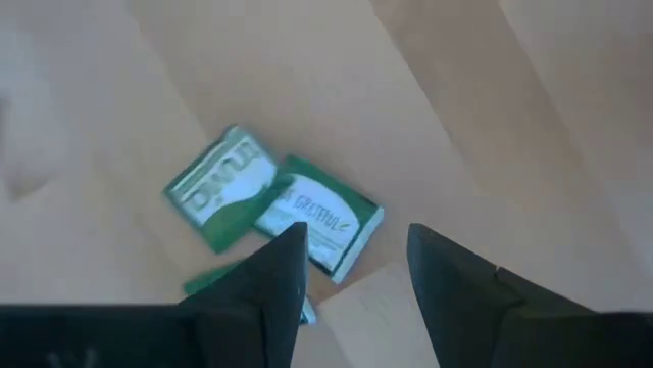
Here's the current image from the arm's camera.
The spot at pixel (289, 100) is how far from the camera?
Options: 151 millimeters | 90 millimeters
151 millimeters

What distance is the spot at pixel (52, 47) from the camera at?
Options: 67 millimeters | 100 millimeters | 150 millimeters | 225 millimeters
150 millimeters

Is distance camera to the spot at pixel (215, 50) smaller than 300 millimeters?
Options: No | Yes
Yes

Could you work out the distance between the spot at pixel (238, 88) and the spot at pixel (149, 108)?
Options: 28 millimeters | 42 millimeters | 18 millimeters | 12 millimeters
42 millimeters

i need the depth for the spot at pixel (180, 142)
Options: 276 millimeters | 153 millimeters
153 millimeters

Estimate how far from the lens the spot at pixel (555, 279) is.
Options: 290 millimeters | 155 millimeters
155 millimeters

